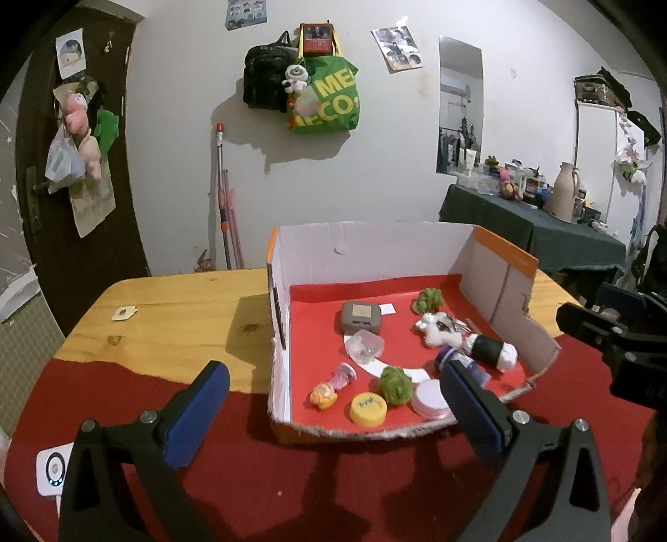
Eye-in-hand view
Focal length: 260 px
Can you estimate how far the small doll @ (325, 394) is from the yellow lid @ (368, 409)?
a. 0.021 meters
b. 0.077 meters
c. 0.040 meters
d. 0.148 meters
c
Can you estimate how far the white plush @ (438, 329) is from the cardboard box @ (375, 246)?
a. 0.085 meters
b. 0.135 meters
b
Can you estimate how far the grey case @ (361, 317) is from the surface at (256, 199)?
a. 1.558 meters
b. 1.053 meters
b
